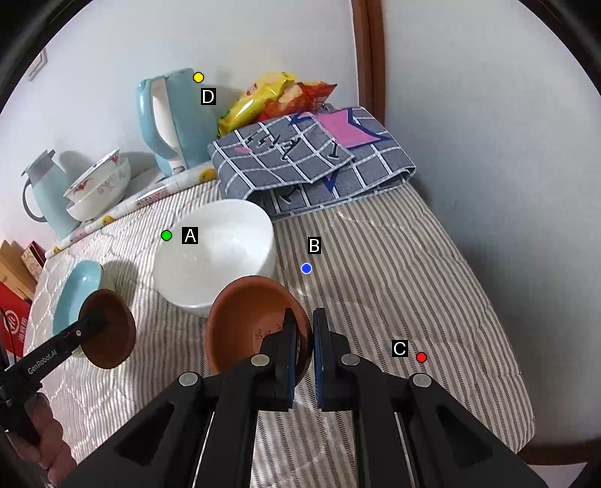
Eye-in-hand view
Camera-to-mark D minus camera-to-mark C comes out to nineteen centimetres.
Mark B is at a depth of twenty-four centimetres.
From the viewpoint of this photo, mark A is twenty-one centimetres away.
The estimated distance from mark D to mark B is forty-nine centimetres.
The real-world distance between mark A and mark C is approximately twenty-seven centimetres.
